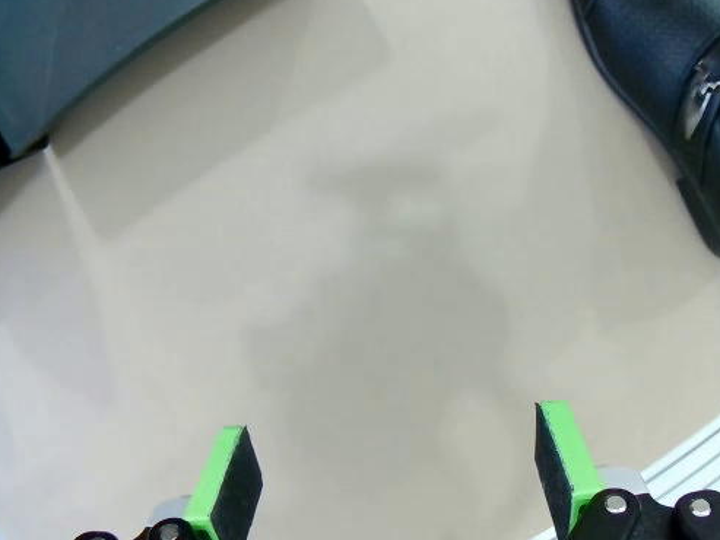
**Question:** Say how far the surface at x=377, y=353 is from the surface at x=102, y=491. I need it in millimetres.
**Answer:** 232 mm

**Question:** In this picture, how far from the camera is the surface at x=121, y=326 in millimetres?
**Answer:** 323 mm

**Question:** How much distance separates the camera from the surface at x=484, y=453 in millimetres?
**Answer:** 324 mm

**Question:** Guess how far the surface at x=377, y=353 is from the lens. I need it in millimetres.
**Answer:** 320 mm

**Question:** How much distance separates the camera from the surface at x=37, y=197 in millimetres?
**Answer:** 316 mm

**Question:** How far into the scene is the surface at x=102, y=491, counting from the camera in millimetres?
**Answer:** 337 mm

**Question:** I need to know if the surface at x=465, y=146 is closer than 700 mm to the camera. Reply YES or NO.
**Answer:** YES

